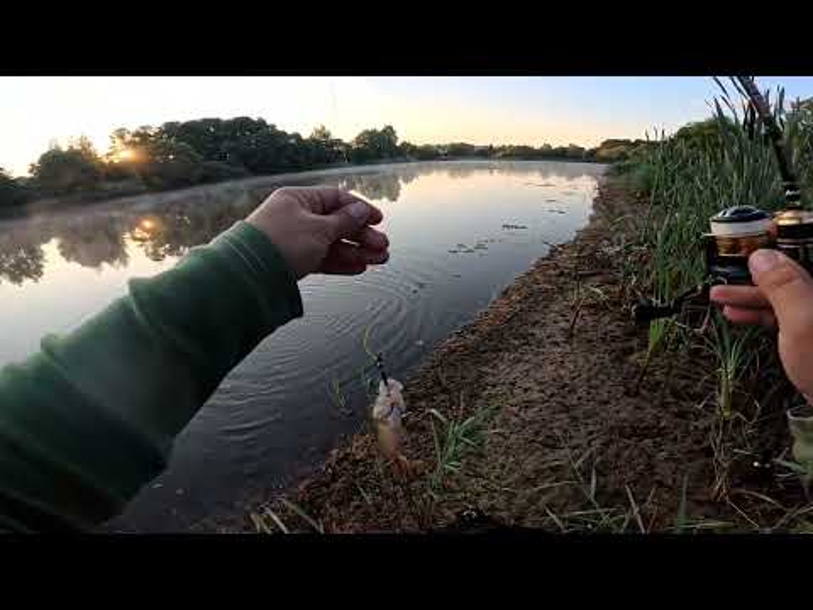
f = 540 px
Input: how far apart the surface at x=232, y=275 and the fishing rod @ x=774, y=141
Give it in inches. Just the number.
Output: 21.4
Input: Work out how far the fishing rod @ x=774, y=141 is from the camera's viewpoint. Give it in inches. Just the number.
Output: 21.2
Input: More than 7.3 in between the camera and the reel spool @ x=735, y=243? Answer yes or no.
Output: yes
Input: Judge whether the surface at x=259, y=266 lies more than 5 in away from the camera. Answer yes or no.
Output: yes
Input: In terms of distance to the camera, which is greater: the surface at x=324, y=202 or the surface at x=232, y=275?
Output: surface at x=324, y=202
